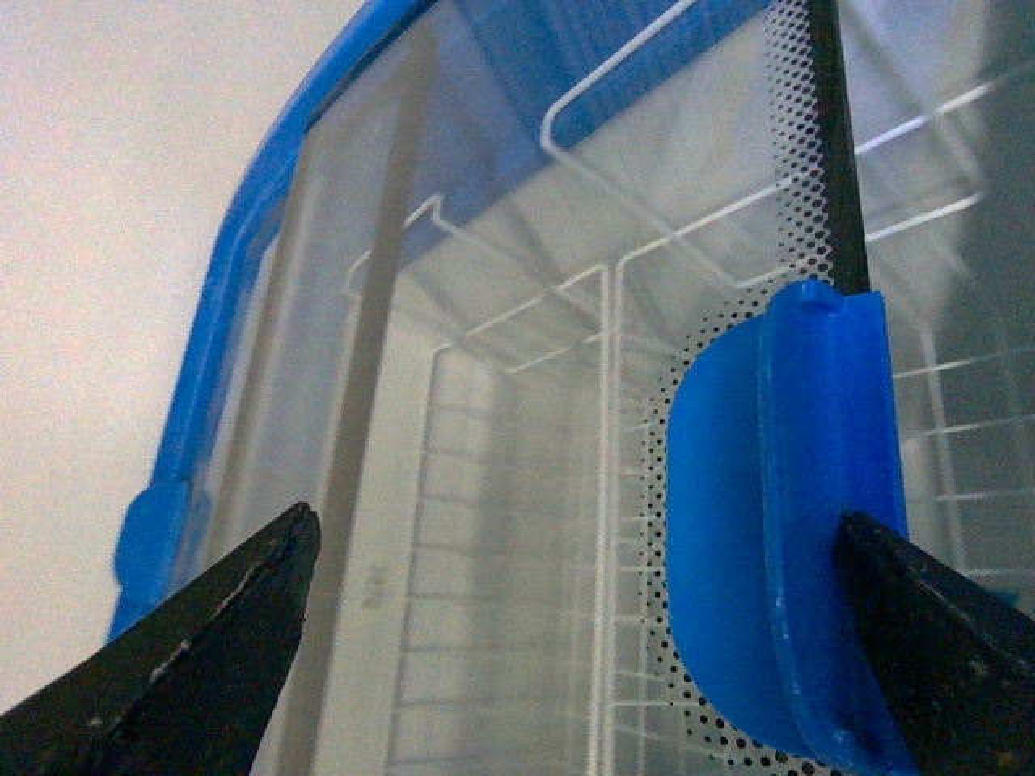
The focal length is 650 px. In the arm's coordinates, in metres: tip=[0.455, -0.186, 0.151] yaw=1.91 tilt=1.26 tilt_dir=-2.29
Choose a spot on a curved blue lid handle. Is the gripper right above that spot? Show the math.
Curved blue lid handle: at (760, 535)
Going straight down, the gripper lands at: (690, 556)
Error right in the image ≈ 0.015 m
Error up in the image ≈ 0.001 m
Image right, in the arm's axes = (cos(yaw), sin(yaw)) = (cos(1.91), sin(1.91)) = (-0.333, 0.943)
Image up, in the arm's axes = (-sin(yaw), cos(yaw)) = (-0.943, -0.333)
Move = error right × image right + error up × image up = 0.015 × (-0.333, 0.943) + 0.001 × (-0.943, -0.333) = (-0.006, 0.014) m
Goal = tip + move = (0.455, -0.186) + (-0.006, 0.014) = (0.449, -0.172) m
Distance to move = √((-0.006)² + 0.014²) = 0.015 m
Lined up (within 0.02 m)? 0.015 < 0.02, so yes
